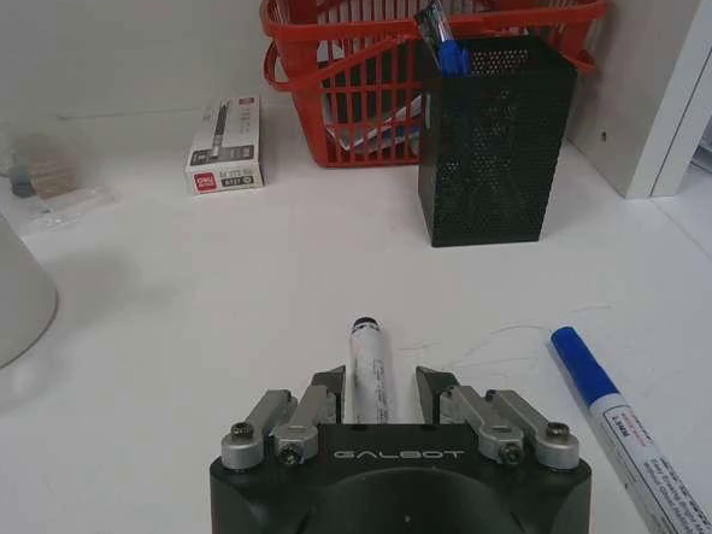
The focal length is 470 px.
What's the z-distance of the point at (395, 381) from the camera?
23.1 centimeters
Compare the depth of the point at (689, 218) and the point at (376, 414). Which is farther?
the point at (689, 218)
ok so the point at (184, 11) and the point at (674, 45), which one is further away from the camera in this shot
the point at (184, 11)
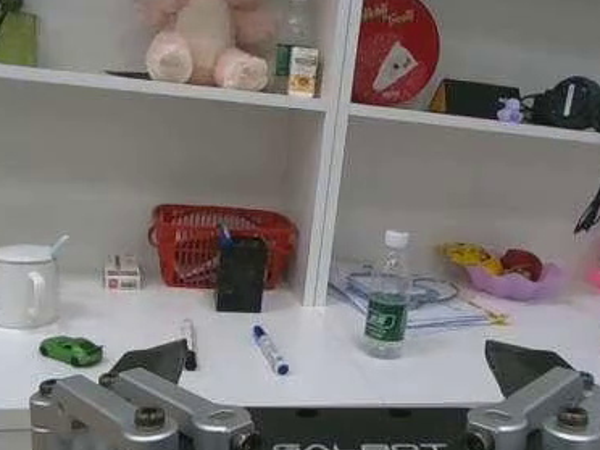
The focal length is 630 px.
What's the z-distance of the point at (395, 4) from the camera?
115.7 centimeters
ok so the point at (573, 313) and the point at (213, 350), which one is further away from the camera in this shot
the point at (573, 313)
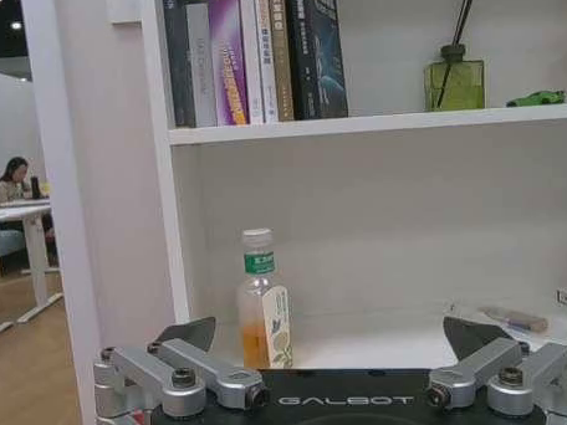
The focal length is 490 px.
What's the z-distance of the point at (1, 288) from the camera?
418.9 centimeters
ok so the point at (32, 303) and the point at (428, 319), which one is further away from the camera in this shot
the point at (32, 303)
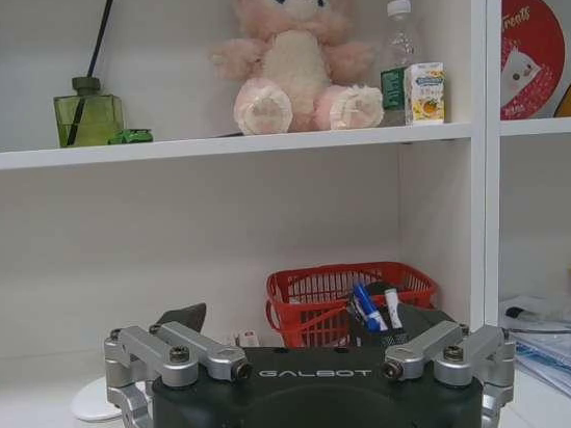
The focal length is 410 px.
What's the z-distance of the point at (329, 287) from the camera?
74.6 centimeters
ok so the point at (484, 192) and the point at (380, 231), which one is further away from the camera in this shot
the point at (380, 231)
